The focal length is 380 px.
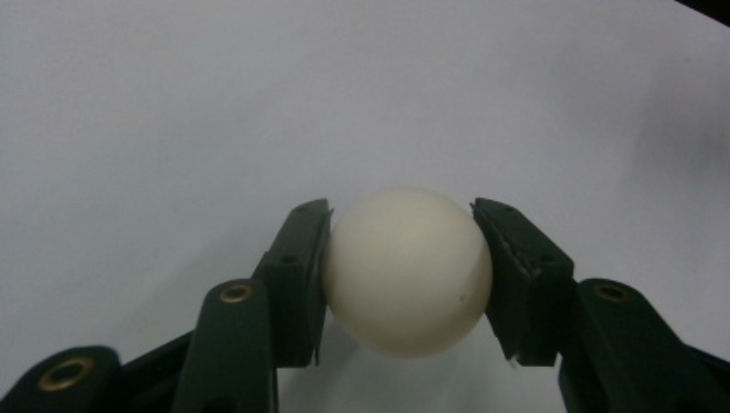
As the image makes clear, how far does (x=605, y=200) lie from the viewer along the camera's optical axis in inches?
6.97

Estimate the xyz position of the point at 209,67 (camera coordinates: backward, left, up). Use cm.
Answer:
(-17.4, 7.3, 6.5)

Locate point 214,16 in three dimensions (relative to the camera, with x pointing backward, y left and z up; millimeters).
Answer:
(-193, 79, 99)

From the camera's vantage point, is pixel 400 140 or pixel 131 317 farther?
pixel 400 140

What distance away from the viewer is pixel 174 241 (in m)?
0.128

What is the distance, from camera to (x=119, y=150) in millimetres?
142

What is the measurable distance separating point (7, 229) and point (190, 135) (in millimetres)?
66

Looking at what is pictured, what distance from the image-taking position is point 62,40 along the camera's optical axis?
166 millimetres

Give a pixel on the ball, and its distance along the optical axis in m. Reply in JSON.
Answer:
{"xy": [405, 269], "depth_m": 0.065}

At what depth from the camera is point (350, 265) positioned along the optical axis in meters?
0.069

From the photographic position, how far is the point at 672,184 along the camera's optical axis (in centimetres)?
19.2

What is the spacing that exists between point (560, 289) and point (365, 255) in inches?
1.33

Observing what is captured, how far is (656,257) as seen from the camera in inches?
6.50

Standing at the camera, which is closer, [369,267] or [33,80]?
[369,267]

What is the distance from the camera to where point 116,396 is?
56 millimetres

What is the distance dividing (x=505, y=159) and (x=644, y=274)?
7.7cm

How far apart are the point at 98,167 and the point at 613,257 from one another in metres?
0.211

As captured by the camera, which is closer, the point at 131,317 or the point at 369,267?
the point at 369,267
